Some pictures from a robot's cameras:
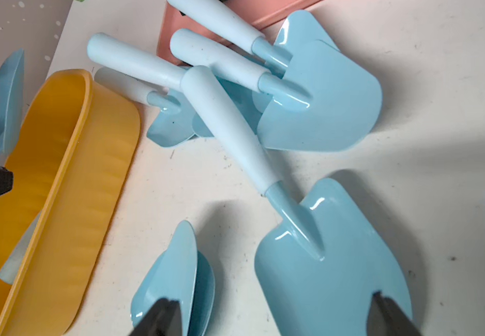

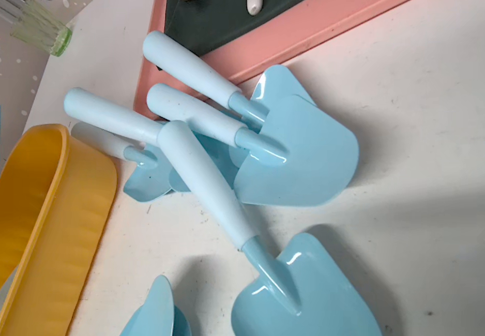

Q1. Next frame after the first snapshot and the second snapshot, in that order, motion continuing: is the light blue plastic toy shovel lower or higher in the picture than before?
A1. lower

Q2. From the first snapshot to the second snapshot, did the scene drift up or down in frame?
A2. down

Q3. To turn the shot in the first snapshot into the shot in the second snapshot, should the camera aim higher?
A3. yes

